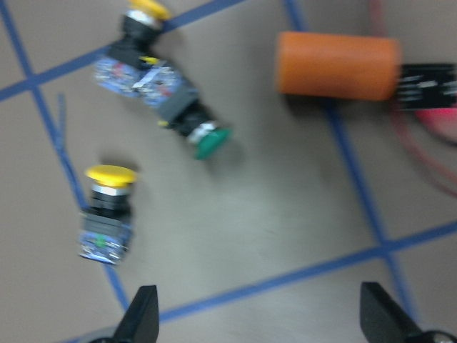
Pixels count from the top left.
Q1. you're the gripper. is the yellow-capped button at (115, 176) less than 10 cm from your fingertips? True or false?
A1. False

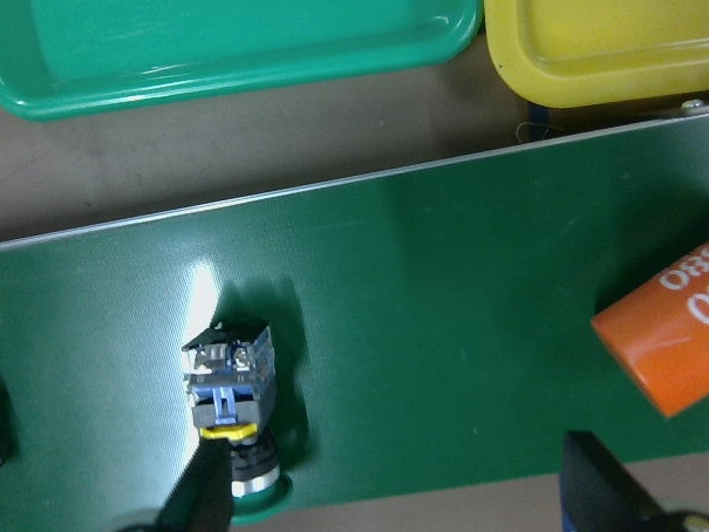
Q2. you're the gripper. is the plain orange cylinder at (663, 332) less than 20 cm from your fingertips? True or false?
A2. True

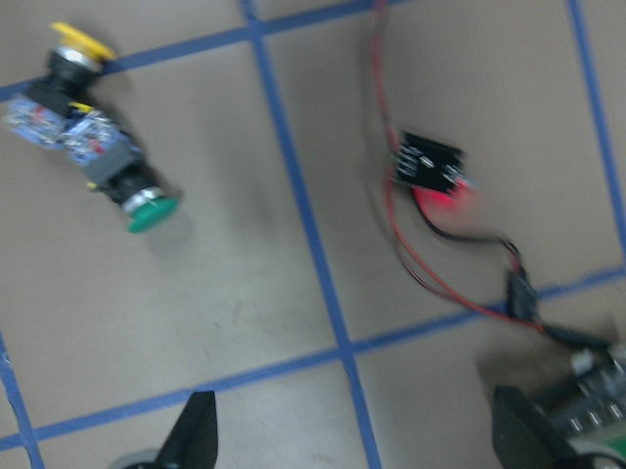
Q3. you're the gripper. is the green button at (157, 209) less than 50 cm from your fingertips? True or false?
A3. True

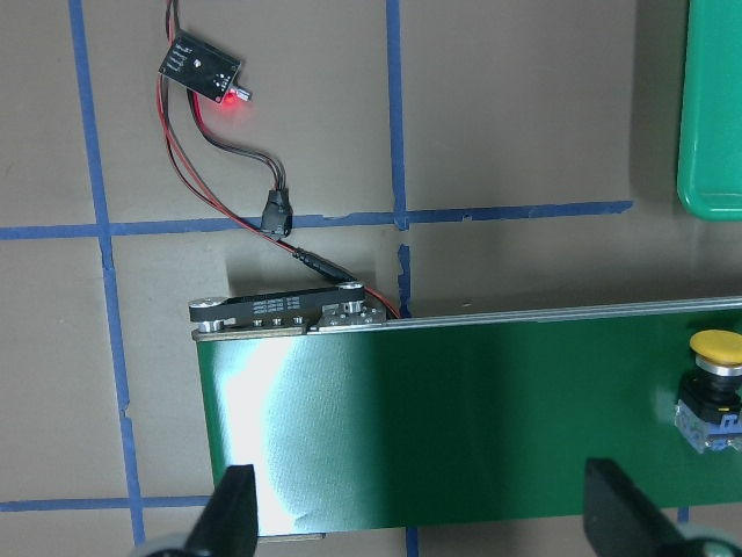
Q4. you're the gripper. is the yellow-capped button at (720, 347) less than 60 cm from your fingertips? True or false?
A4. True

